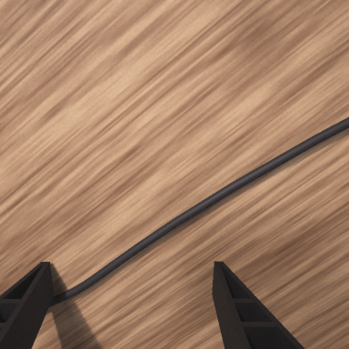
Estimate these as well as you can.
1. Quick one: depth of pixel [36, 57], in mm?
104 millimeters.
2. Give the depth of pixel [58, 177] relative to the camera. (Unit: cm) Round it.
12 centimeters.
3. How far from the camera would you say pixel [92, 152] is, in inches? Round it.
5 inches.
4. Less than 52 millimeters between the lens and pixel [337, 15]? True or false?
False.
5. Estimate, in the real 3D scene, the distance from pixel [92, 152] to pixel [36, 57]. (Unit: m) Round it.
0.04 meters.
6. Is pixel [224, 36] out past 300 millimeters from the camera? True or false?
False.
